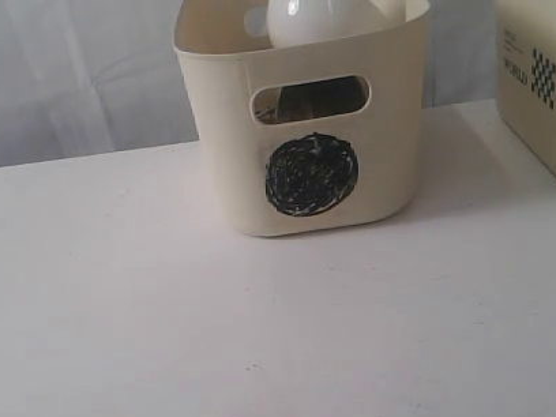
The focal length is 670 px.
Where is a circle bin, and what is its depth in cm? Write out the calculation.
Pixel: (308, 128)
Endpoints: (195, 118), (420, 118)
Apparent span = 420 − 195 = 225 px
True span ≈ 15.8 cm
Distance = focal length × true span ÷ apparent span = 670 × 15.8 ÷ 225 = 47.0 cm
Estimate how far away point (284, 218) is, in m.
0.496
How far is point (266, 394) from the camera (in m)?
0.373
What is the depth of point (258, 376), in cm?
38.7
